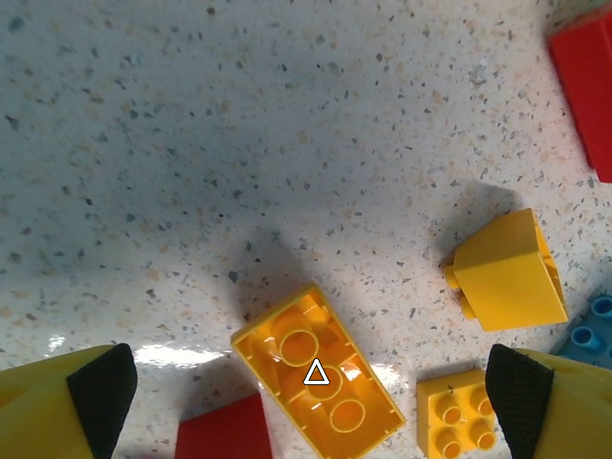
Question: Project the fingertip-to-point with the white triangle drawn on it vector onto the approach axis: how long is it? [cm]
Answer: 2.3 centimeters

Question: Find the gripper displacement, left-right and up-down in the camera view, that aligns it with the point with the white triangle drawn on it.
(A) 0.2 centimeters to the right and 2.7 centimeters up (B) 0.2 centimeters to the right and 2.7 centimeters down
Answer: B

